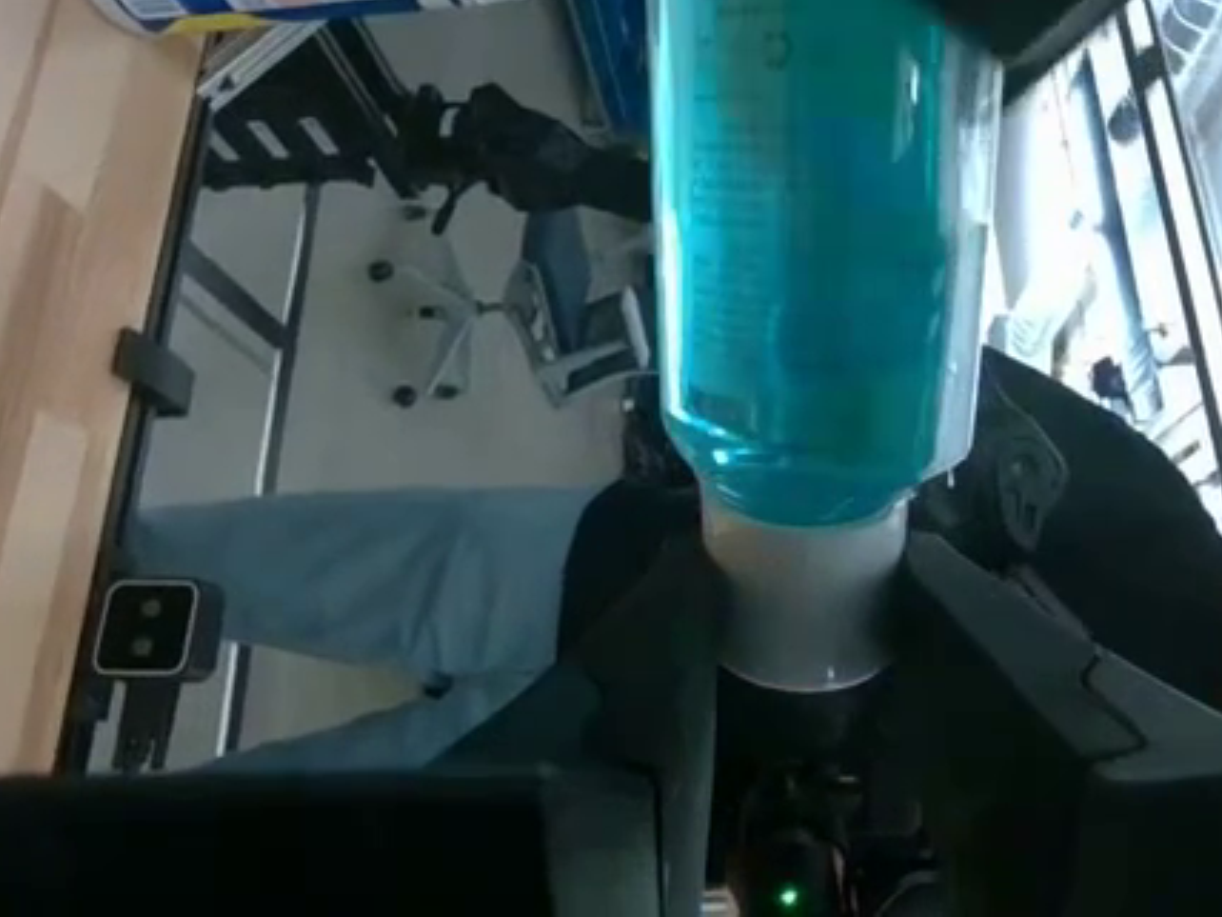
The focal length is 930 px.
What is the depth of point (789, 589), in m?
0.095
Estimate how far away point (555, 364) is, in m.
2.941
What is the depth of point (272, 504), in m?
0.922
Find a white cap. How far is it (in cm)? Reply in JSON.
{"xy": [809, 578], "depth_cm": 9.5}
